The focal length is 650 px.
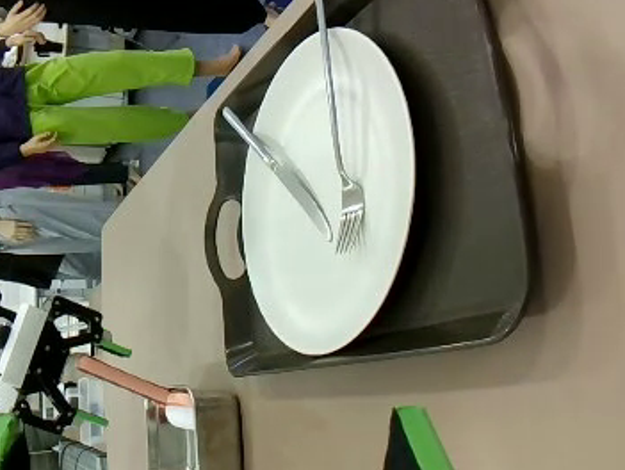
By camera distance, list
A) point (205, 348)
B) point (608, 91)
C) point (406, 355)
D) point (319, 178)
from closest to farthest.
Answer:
point (608, 91), point (406, 355), point (319, 178), point (205, 348)

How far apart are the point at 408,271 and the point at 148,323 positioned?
25.13 inches

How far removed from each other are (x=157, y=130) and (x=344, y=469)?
89.92 inches

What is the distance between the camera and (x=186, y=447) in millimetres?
777

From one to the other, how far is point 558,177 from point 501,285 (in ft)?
0.233

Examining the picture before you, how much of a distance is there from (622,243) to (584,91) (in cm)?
8.4

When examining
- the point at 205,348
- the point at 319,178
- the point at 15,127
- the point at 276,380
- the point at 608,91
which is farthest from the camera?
the point at 15,127

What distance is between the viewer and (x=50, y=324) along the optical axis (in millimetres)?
606

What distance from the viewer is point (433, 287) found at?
41.8 centimetres

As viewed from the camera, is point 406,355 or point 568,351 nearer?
point 568,351

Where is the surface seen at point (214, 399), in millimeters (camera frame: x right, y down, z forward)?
(-99, 170, 648)

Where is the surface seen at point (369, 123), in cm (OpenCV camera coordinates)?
(4.3, -8.1, 46.9)

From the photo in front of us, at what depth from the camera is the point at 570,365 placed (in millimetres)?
326

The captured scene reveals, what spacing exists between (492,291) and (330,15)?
10.70 inches

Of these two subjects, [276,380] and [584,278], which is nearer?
[584,278]

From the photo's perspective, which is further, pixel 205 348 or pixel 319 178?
pixel 205 348

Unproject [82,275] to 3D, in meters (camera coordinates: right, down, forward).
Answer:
(-1.042, 0.181, 2.812)

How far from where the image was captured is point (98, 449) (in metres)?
1.986

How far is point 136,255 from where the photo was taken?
3.461 ft

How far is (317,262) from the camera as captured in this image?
1.735ft

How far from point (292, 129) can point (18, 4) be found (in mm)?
1534

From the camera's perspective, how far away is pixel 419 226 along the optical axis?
43.5 centimetres

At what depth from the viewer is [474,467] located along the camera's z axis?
14.85 inches
